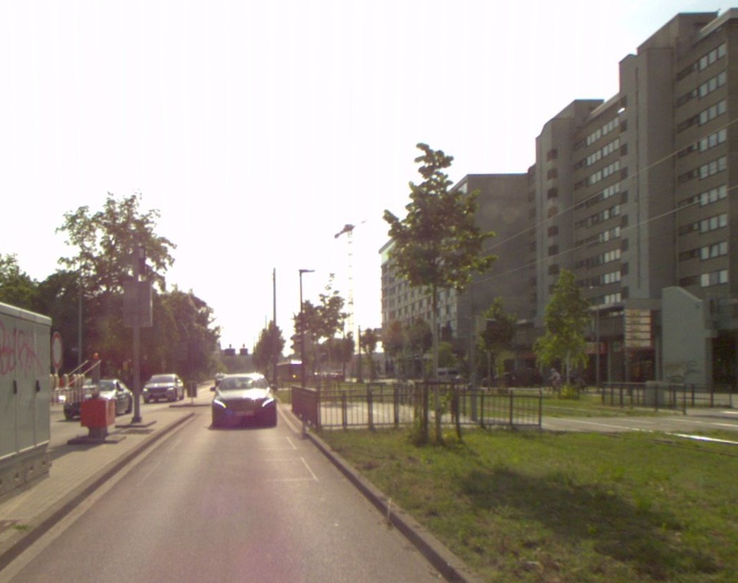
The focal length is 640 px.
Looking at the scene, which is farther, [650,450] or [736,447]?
[736,447]

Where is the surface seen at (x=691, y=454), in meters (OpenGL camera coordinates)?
(5.53, -3.01, -12.77)

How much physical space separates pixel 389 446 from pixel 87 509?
19.5 feet

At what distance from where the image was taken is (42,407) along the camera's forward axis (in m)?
7.54

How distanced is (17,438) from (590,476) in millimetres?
7730

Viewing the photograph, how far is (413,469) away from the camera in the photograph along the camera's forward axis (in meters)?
9.68

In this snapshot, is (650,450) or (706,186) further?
(706,186)

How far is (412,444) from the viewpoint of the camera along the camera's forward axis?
1196 centimetres

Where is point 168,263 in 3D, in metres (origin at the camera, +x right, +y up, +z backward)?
(-23.30, 3.28, -70.54)

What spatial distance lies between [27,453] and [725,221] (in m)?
76.1

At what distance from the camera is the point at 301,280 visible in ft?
66.6

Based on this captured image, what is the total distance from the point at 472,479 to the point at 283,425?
375 inches

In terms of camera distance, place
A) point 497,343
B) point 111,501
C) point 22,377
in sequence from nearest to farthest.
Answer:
point 22,377 → point 111,501 → point 497,343

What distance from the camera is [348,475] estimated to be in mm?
8721

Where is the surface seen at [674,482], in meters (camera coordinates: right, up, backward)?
(3.97, -2.64, -9.54)

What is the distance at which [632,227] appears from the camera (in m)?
83.0

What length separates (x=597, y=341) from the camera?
6738 cm

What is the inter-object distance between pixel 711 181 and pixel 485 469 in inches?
2887

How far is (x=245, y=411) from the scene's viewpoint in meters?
16.6

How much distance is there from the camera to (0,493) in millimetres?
5965

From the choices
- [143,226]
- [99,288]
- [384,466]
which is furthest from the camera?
[143,226]

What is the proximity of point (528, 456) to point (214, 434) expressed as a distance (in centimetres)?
782

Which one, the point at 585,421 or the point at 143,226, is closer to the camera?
the point at 585,421
